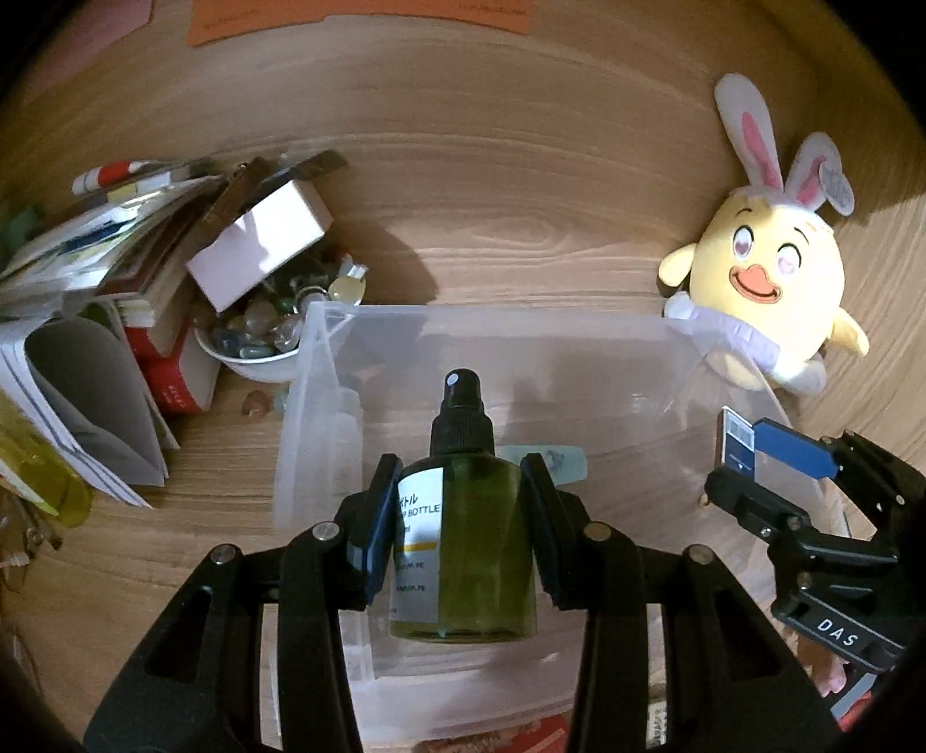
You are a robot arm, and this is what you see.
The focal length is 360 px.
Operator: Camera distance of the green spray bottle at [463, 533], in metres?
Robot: 0.081 m.
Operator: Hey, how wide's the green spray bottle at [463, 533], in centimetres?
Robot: It's about 3.4 cm across.
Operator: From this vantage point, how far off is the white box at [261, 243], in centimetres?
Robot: The white box at [261, 243] sits about 14.3 cm away.
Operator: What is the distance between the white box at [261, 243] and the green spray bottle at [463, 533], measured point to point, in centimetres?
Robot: Estimated: 15.4 cm.
